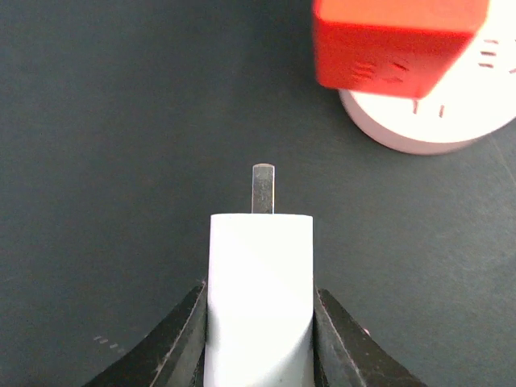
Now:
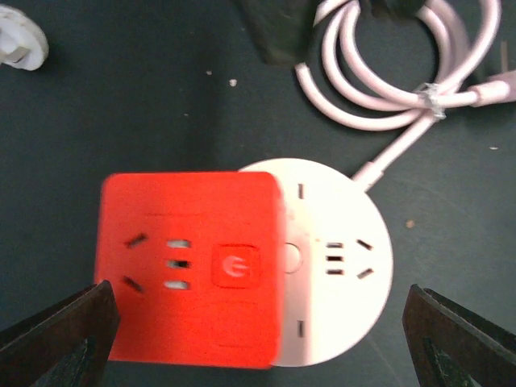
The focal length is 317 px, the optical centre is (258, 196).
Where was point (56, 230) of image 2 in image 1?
[221, 28]
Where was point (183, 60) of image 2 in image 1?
out of view
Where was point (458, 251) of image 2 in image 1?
out of view
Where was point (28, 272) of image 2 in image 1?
[194, 59]
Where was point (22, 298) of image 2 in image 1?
[187, 79]
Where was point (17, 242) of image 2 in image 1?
[188, 34]
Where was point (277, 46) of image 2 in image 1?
moved
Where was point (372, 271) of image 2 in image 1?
out of view
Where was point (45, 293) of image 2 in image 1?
[206, 78]
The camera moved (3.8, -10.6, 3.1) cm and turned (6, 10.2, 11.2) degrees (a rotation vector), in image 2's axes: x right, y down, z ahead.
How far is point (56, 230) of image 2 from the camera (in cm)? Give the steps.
In image 1: (221, 28)
Lens distortion: small
Corrected for the turn = (221, 28) rotated by (-6, -10.2, -11.2) degrees = (136, 77)
Shift in y = 77 - 230 = -153 px
Pixels from centre = 77 - 196 = -119 px
Depth = (focal length * move down - pixels from centre * move ahead) / shift = (317 * (-10.6) - (-119) * 3.1) / (-153) = (-3360.2 - (-368.9)) / (-153) = -2991.3 / (-153) = 19.6 cm
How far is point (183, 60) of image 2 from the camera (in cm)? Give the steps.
In image 1: out of view, so can't triangulate
Depth ~ 20.6 cm
